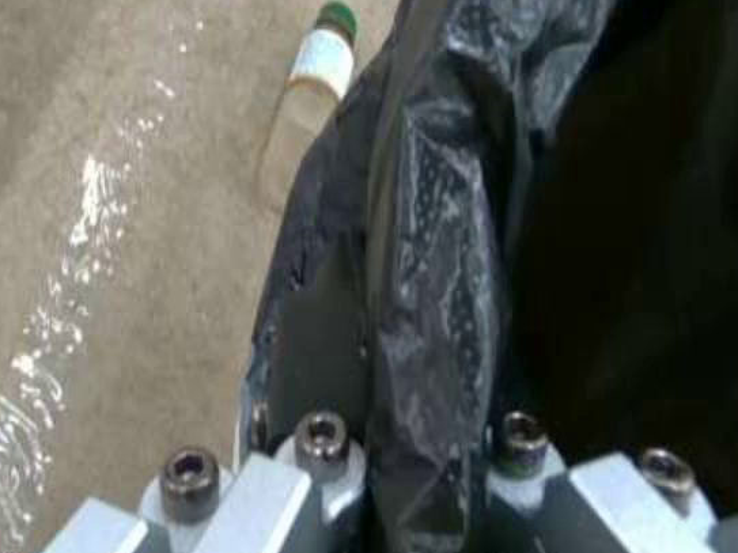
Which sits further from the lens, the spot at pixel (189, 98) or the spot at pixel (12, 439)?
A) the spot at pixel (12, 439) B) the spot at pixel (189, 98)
B) the spot at pixel (189, 98)
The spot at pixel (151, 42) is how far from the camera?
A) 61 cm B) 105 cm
A) 61 cm
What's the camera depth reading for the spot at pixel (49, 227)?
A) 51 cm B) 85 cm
A) 51 cm
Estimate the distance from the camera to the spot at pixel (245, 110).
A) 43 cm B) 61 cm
B) 61 cm
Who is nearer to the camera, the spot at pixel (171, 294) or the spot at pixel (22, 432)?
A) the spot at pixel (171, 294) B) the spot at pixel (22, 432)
B) the spot at pixel (22, 432)
